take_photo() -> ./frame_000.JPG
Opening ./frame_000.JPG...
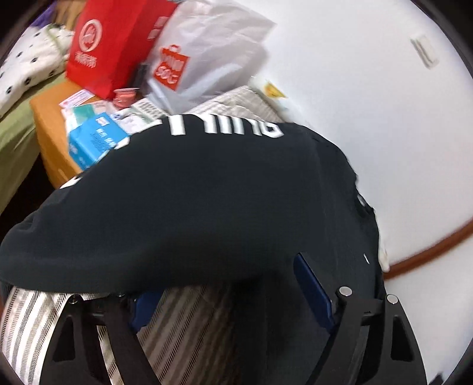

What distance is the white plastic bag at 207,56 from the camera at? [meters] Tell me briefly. Roughly 0.267 m from the viewpoint.
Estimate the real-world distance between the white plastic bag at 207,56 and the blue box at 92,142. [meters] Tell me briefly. About 0.261 m.
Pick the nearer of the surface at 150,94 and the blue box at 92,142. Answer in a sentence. The blue box at 92,142 is nearer.
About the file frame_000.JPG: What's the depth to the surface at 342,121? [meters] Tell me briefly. Approximately 0.358 m.
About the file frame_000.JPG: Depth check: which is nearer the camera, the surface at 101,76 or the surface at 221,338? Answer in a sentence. The nearer one is the surface at 221,338.
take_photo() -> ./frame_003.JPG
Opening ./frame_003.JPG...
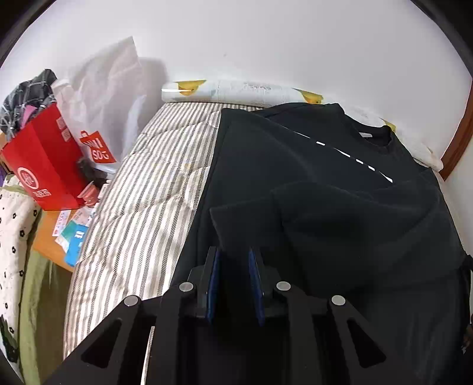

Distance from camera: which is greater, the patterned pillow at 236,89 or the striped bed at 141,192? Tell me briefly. The patterned pillow, by depth.
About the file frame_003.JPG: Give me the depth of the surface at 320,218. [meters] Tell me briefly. 0.139 m, roughly.
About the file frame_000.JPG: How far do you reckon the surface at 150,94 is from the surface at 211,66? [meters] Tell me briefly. Just about 0.167 m.
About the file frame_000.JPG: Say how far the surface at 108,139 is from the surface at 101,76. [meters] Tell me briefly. 0.202 m or so.
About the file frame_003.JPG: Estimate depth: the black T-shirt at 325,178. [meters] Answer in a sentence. The black T-shirt at 325,178 sits about 0.185 m away.
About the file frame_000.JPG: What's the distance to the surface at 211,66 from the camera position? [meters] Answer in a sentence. The depth is 0.292 m.
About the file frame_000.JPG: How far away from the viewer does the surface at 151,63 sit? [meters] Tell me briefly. 0.290 m from the camera.
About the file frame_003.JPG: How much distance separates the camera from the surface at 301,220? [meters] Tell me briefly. Roughly 0.142 m.
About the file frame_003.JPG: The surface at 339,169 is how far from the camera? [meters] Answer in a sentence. The surface at 339,169 sits about 0.196 m away.
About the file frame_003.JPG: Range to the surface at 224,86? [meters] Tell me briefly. Roughly 0.286 m from the viewpoint.
